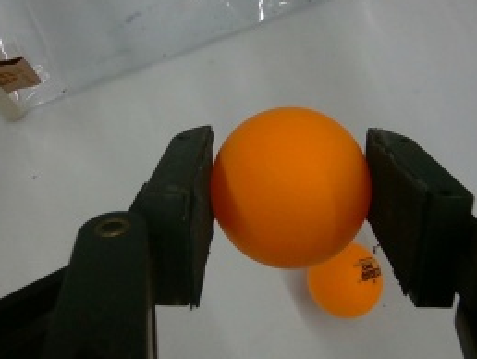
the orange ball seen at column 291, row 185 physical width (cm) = 3.5
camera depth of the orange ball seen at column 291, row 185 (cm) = 8.0
